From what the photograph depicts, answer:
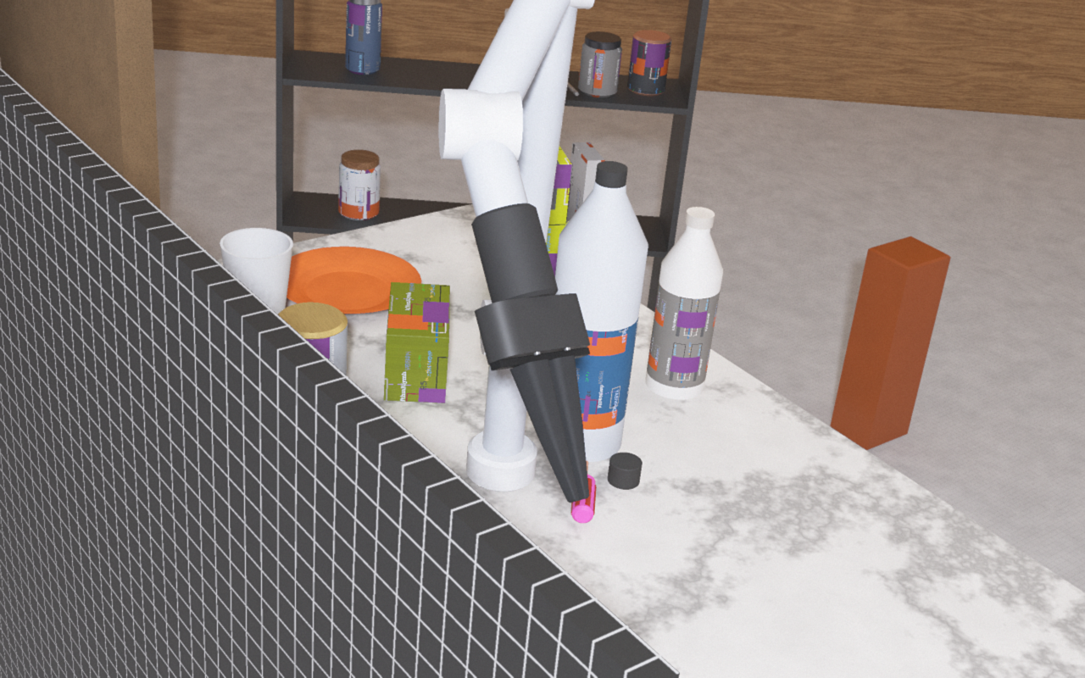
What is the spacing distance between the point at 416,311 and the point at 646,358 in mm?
290

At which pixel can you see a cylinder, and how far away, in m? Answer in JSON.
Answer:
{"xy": [625, 470], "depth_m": 1.475}

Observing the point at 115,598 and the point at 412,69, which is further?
the point at 412,69

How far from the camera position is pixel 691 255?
5.178ft

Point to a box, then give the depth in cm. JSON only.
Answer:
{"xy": [417, 342], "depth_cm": 156.2}

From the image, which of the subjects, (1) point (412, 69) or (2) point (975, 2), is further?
(2) point (975, 2)

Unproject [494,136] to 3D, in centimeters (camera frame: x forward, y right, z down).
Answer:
(110.2, -3.6, -15.2)

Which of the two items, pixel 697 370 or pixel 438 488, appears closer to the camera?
pixel 438 488

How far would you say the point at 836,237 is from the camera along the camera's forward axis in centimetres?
384.7

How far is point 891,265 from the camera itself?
277.9 centimetres

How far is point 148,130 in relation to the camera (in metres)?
2.976

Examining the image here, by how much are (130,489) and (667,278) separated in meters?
0.669

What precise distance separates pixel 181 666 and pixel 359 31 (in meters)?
1.824

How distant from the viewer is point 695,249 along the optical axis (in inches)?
62.10

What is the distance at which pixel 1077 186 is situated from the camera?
4321mm

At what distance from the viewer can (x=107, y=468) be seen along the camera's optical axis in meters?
1.171

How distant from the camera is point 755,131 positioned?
4484 millimetres

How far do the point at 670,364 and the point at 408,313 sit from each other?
0.295m

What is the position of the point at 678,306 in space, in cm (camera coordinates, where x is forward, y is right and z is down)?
(159.7, 14.7, -3.5)
